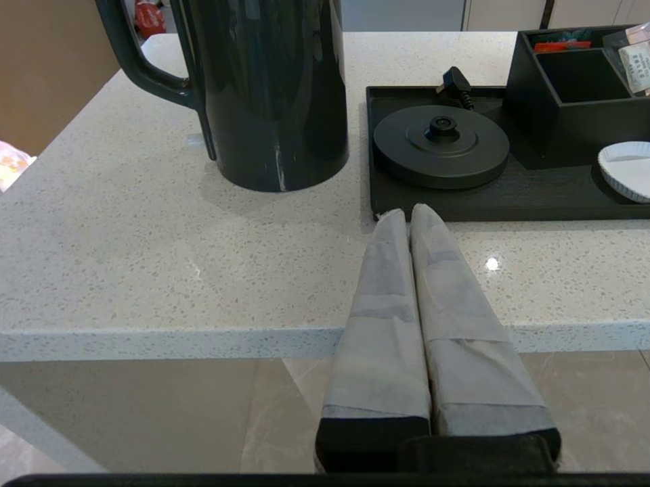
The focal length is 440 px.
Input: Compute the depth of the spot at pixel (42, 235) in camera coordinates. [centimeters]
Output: 42.1 centimeters
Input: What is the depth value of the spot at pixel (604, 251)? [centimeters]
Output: 35.4 centimeters
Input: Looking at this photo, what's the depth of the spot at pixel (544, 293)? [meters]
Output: 0.331 meters
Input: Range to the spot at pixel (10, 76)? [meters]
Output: 1.370 meters
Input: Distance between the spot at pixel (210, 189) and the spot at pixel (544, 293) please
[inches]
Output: 12.8 inches
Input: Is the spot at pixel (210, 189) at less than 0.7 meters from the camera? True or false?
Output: true
